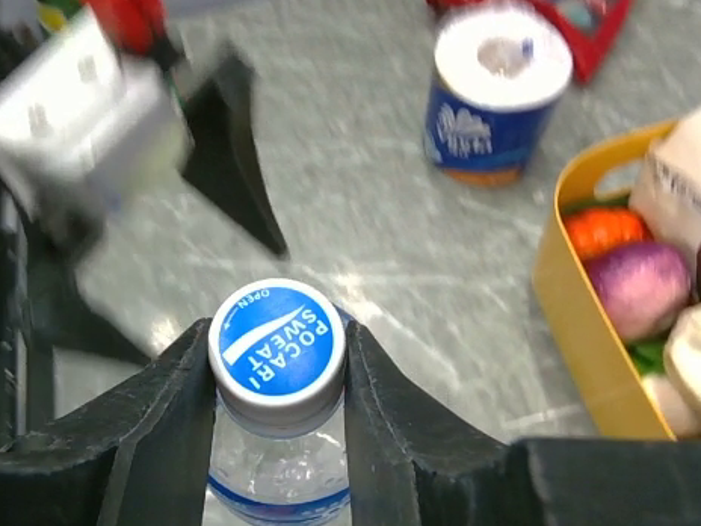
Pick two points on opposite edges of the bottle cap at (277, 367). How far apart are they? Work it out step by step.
True size ≈ 3.4 cm
Opposite edges: (277, 278), (277, 437)
Apparent size = 437 - 278 = 159 px
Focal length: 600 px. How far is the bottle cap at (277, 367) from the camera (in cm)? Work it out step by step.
Distance = focal length × true size / apparent size = 600 × 3.4 / 159 = 12.8 cm
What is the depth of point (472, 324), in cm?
47.1
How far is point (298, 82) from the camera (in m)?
0.603
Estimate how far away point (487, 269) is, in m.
0.492
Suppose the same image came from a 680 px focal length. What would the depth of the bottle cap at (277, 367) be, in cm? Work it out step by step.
Distance = focal length × true size / apparent size = 680 × 3.4 / 159 = 14.5 cm
